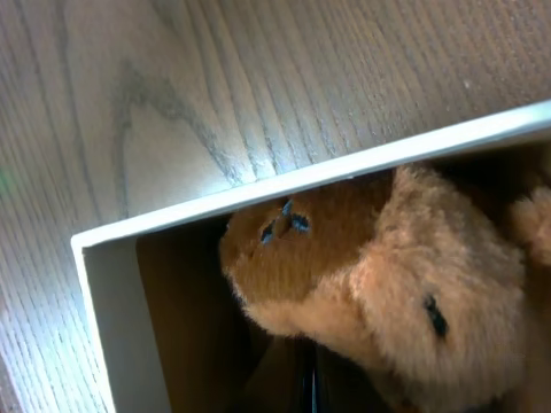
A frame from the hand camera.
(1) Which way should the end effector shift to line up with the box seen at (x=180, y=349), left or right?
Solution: left
